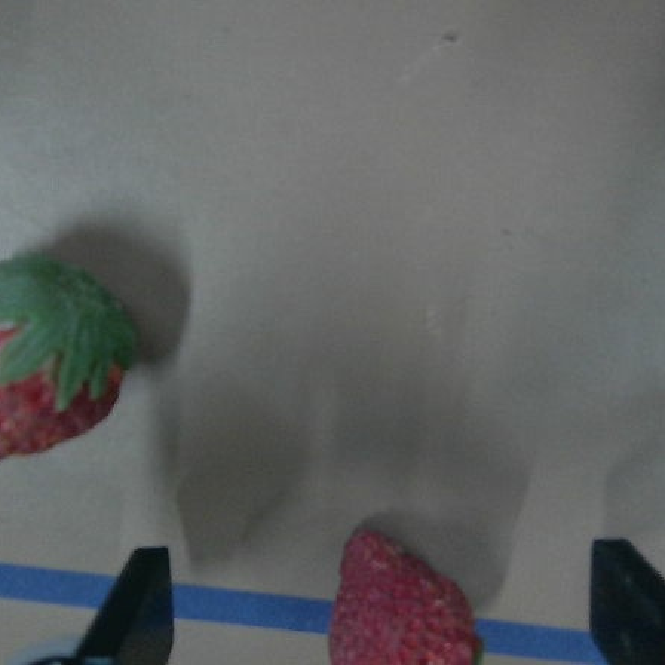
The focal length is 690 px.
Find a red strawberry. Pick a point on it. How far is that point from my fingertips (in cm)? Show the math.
Where the fingertips would meet: at (376, 559), depth ~ 16.0 cm
Red strawberry: at (30, 349), depth ~ 10.5 cm
Ahead = object depth - fingertip depth = 10.5 - 16.0 = -5.5 cm
Right of the fingertips ~ -5.7 cm
Down from the fingertips ~ -5.2 cm
Total distance = sqrt(ahead**2 + right**2 + down**2) = sqrt((-5.5)**2 + (-5.7)**2 + (-5.2)**2) = 9.5 cm
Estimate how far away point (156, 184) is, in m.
0.12
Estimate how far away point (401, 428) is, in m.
0.14
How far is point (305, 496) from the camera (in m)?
0.15
